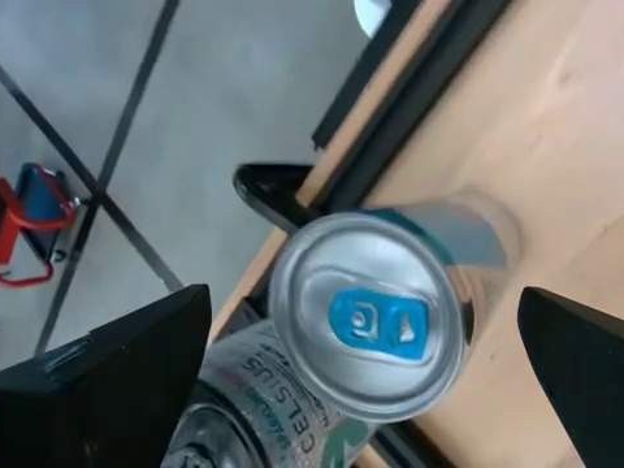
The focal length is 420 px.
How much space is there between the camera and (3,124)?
2.158 meters

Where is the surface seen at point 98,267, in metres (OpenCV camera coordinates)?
(-0.937, 0.146, 1.852)

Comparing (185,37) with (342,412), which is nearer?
(342,412)

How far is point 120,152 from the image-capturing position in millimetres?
1672

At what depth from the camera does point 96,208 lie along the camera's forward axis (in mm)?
1806

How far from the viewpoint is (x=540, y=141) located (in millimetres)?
188

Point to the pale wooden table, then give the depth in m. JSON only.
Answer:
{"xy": [603, 169], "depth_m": 0.177}

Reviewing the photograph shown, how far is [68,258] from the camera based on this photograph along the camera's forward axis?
1976 mm

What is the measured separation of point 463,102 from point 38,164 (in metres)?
2.227

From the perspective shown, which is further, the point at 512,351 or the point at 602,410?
the point at 512,351

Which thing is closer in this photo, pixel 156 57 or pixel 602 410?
pixel 602 410

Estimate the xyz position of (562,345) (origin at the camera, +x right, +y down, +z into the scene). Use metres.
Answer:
(0.052, 0.023, 0.085)

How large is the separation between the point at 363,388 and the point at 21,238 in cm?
248.6

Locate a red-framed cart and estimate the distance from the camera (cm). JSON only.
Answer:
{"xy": [24, 213], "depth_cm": 177.6}

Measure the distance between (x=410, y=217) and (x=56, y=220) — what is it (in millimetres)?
2054

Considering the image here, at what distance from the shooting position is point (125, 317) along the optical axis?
86 millimetres

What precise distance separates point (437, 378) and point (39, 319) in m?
2.589

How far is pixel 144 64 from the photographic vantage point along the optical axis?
60.61 inches

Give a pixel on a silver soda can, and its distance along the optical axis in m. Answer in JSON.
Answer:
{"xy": [371, 324], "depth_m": 0.099}

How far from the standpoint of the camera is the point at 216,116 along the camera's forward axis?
137.3 cm
